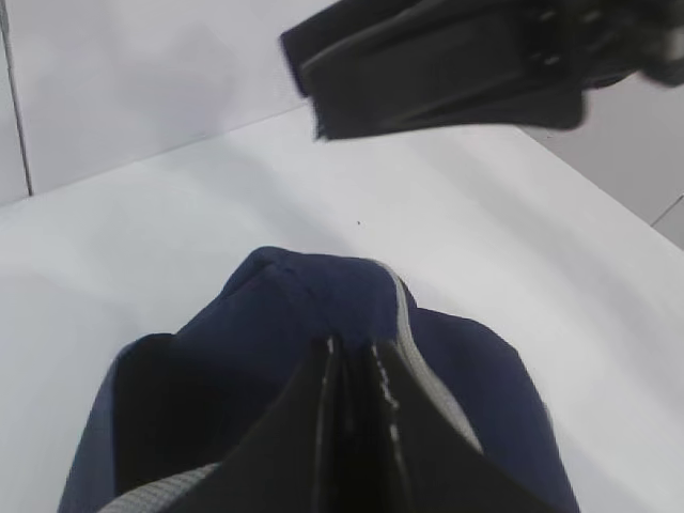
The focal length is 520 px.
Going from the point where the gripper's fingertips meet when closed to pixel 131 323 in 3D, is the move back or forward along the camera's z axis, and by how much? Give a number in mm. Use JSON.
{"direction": "forward", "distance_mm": 247}

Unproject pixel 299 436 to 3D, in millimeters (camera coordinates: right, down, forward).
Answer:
(-6, 29, 78)

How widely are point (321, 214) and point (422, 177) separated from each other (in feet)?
0.47

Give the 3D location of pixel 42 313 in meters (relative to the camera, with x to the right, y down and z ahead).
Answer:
(-0.200, 0.050, 0.353)

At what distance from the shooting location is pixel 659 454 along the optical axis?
0.43 m

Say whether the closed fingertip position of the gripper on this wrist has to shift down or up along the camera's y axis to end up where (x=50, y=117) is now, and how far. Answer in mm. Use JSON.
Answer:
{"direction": "up", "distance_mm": 117}

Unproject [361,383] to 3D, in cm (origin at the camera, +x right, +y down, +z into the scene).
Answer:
(0.4, 2.8, 10.3)

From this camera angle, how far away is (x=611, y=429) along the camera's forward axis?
0.43 m

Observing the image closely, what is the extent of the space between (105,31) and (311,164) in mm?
234

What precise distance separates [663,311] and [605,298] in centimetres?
7.0

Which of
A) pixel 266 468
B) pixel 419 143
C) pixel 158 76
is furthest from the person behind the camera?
pixel 419 143

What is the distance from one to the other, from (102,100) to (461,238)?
0.34 metres

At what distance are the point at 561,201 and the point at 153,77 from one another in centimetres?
47.3

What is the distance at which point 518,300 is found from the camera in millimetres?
499

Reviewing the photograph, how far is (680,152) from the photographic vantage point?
0.61m

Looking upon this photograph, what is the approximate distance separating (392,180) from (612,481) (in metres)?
0.33

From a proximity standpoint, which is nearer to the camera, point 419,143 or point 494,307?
point 494,307

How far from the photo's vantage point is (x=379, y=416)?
0.279 feet

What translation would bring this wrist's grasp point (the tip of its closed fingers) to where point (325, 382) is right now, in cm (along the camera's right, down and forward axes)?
(-0.5, -0.6, -2.7)

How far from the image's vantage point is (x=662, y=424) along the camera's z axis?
17.82 inches

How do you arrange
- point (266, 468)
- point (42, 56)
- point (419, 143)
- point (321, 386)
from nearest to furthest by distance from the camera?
point (266, 468), point (321, 386), point (42, 56), point (419, 143)

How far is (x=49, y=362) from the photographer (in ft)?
1.09

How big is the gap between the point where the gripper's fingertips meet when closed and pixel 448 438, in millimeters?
45

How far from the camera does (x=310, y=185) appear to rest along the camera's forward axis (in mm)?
517

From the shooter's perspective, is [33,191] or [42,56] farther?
[33,191]

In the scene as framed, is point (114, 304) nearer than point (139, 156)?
Yes

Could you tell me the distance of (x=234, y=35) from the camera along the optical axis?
0.44 metres
